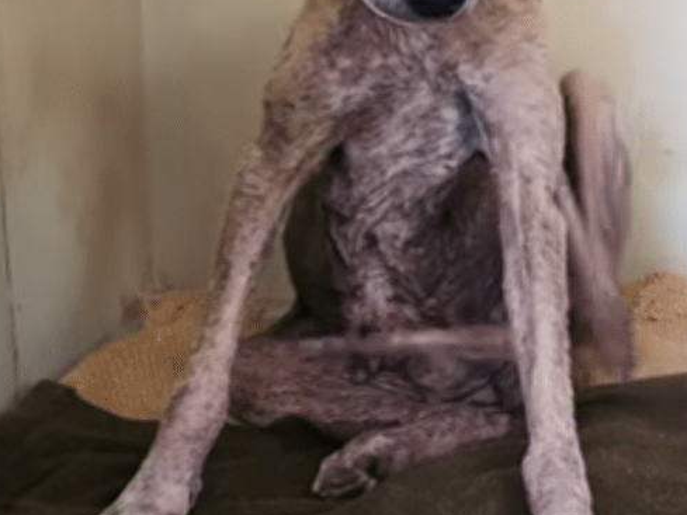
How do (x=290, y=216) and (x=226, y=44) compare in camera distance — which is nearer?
(x=290, y=216)

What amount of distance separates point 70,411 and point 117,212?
0.47 m

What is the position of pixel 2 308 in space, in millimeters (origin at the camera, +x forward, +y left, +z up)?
(2440, 458, -67)

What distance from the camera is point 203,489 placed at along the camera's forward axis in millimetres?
2132

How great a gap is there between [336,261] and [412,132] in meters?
0.27

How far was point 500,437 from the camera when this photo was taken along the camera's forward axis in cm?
218

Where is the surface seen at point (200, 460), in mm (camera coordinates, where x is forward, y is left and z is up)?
(2058, 163, -233)

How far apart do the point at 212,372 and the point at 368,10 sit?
0.46 m

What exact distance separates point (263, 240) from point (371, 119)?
0.19 meters

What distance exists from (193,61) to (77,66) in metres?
0.26

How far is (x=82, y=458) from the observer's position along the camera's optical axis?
2.22 meters

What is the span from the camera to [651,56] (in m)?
2.70

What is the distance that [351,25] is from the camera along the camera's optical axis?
1978mm

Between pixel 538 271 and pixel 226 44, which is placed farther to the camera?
pixel 226 44

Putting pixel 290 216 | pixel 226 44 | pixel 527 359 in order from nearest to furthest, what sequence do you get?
pixel 527 359, pixel 290 216, pixel 226 44

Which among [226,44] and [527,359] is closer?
[527,359]

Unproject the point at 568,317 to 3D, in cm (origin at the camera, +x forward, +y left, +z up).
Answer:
(205, -26, -7)

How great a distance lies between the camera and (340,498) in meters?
2.09

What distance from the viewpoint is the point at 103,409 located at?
97.4 inches

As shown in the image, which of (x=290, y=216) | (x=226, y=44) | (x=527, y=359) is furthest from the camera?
(x=226, y=44)

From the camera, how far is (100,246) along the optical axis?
2748 mm

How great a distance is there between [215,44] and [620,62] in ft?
2.10

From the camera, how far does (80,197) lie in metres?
2.67
